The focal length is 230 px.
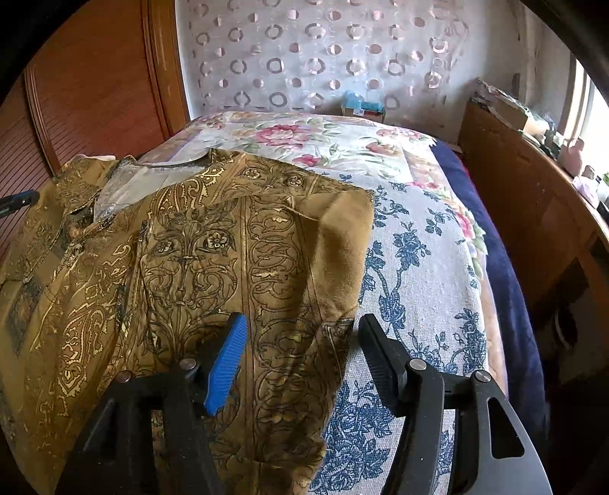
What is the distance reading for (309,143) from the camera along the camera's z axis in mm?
858

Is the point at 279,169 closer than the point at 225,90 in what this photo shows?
Yes

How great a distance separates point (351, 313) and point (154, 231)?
0.522 ft

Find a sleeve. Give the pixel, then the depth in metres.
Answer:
[342,243], 0.145 metres

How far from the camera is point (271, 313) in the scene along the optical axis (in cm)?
12.5

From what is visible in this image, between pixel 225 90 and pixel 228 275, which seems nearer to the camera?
pixel 228 275

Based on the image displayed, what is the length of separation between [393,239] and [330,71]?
70.03 inches

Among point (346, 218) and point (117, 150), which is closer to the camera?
point (346, 218)

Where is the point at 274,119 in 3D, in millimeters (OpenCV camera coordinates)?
(-153, -727, 1071)

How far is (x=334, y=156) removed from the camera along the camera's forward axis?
2.570 ft

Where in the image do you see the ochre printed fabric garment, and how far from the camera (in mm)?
[213, 266], 142 mm

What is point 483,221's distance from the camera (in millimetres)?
591

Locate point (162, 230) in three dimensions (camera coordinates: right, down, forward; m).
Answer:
(-0.112, -0.023, 0.163)

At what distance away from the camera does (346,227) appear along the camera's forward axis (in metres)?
0.15

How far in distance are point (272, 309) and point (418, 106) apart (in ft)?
6.23

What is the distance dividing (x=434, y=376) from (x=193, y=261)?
147mm

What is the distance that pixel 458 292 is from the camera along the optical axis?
143mm

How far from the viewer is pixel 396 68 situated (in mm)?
1173

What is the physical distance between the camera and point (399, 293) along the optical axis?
143mm

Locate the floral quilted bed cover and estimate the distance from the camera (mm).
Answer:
[418,243], 170 mm
